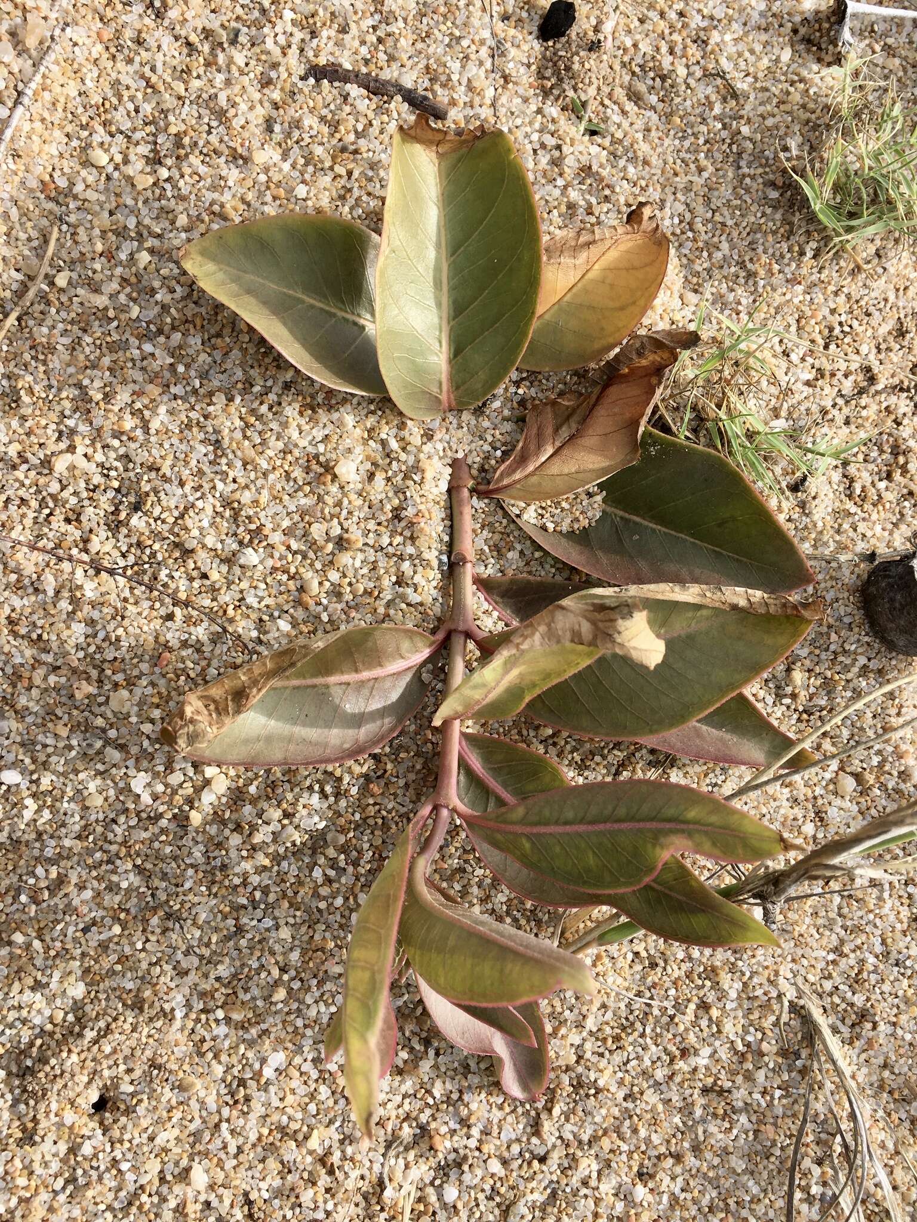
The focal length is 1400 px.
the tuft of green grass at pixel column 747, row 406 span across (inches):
2
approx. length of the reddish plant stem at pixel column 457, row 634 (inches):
4
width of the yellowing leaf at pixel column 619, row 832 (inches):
1
